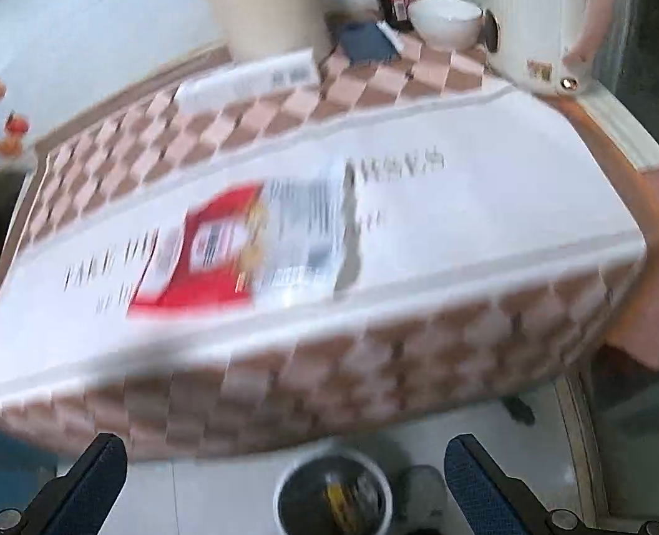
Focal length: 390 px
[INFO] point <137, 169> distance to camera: 472 millimetres
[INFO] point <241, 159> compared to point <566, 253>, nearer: Point <566, 253>
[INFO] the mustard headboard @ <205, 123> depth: Mustard headboard not found
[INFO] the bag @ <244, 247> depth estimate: 349 millimetres
